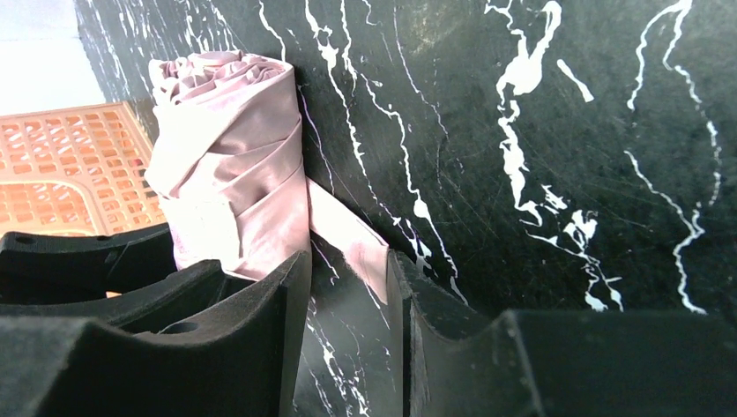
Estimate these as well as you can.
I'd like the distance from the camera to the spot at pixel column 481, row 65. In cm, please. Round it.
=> ~10 centimetres
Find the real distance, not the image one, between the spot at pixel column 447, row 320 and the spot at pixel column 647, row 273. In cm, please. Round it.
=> ~5 centimetres
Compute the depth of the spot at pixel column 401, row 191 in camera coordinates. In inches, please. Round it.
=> ~5 inches
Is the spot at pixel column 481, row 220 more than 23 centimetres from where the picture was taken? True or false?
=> false
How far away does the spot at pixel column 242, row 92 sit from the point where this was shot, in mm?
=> ~148 millimetres
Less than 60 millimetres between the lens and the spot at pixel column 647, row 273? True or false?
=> false
